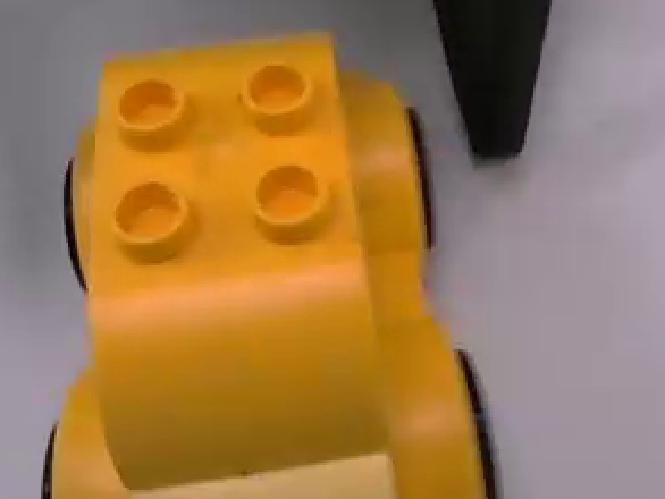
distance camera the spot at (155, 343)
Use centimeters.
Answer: approx. 10.9 centimeters
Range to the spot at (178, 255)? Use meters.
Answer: approx. 0.112 meters
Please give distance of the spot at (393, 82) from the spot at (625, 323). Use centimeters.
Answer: approx. 7.2 centimeters
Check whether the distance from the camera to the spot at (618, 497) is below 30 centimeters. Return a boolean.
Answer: true
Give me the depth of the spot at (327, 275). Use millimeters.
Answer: approx. 110 millimeters
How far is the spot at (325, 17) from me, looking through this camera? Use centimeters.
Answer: approx. 20.5 centimeters
